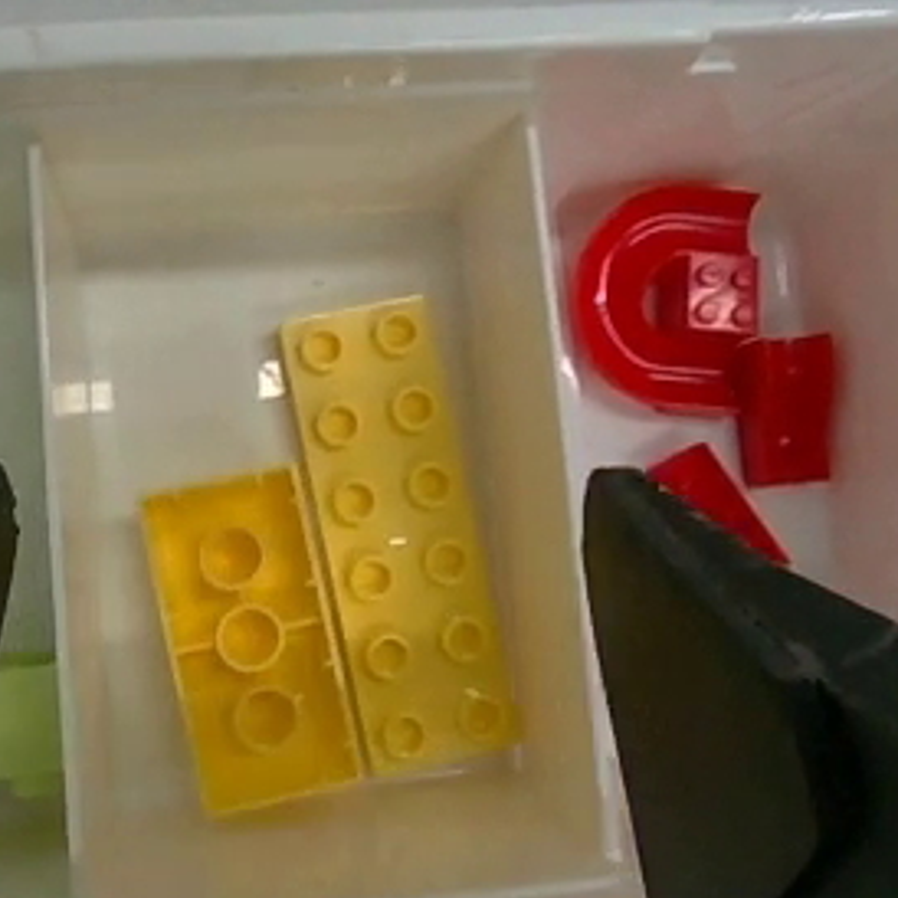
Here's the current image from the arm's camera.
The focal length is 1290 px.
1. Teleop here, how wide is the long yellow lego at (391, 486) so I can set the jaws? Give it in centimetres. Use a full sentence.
The true width of the long yellow lego at (391, 486) is 3.1 centimetres.
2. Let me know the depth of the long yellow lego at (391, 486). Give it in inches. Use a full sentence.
The long yellow lego at (391, 486) sits 10.4 inches from the camera.
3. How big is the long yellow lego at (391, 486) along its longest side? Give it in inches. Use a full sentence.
Physically, the long yellow lego at (391, 486) is about 3.7 inches in length.
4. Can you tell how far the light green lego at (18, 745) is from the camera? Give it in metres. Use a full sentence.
From the viewpoint of this photo, the light green lego at (18, 745) is 0.230 metres away.
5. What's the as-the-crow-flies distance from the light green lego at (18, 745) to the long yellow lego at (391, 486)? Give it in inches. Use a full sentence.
The light green lego at (18, 745) and the long yellow lego at (391, 486) sit about 3.4 inches from each other.
